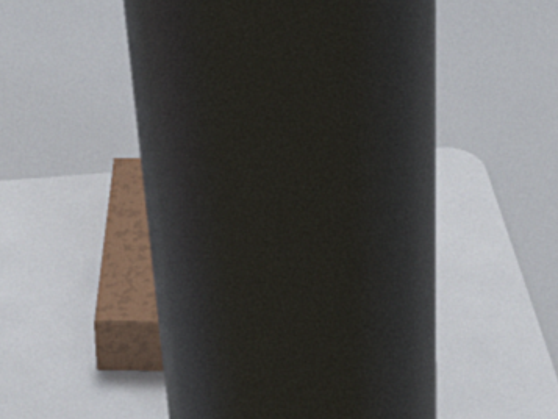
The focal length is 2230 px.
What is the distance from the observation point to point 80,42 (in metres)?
0.866

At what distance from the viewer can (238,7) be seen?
355 mm

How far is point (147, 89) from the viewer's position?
38.1 centimetres

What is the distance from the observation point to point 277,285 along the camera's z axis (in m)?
0.391

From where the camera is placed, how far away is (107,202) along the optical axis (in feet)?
2.574

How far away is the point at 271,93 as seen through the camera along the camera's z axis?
14.37 inches

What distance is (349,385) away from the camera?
40.9 cm
